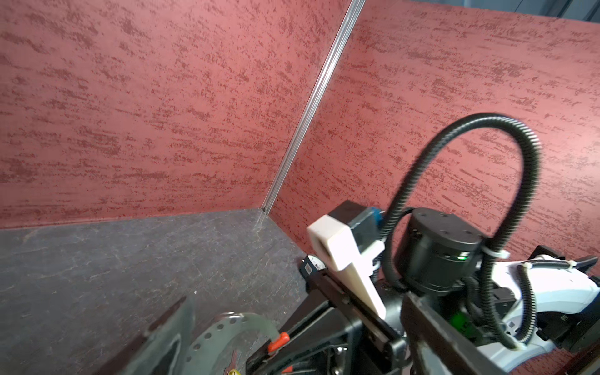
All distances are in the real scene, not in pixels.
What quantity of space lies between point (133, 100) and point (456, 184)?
0.894m

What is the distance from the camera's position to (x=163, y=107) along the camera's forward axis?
528 millimetres

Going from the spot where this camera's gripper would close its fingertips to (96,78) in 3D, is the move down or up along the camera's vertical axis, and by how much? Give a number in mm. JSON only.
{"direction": "up", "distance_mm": 252}

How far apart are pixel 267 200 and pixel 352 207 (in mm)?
906

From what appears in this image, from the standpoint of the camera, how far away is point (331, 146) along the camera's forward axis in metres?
0.888

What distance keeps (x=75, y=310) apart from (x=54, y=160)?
0.289 m

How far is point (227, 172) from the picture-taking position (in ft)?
2.578

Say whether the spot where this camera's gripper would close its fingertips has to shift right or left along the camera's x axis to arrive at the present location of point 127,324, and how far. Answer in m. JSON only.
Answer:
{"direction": "left", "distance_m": 0.311}

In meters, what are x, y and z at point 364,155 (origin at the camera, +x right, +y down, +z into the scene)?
(0.255, -0.110, 0.808)

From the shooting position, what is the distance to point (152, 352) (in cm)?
6.9

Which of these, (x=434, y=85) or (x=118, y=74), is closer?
(x=118, y=74)

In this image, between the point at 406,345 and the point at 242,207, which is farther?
the point at 242,207

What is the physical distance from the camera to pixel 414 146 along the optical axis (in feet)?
2.341

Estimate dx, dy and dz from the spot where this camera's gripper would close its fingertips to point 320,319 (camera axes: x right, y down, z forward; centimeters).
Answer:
(1.9, 5.1, 7.9)

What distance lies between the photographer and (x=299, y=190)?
3.199ft

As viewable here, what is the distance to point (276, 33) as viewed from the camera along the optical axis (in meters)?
0.647

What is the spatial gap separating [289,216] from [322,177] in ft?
0.788

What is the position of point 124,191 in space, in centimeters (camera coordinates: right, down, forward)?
(-46.5, 1.4, 56.7)

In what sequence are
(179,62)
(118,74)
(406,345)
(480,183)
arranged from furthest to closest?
1. (480,183)
2. (179,62)
3. (118,74)
4. (406,345)

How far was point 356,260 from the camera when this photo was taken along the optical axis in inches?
6.09

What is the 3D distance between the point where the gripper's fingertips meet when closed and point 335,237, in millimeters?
60

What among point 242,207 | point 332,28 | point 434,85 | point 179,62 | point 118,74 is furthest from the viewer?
point 242,207

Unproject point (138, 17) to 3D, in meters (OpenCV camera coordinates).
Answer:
(-0.317, -0.313, 0.418)

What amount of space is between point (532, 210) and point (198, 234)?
0.941 meters

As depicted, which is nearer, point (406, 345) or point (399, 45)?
point (406, 345)

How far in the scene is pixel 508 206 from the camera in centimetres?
58.1

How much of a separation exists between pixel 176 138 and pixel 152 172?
11.1 cm
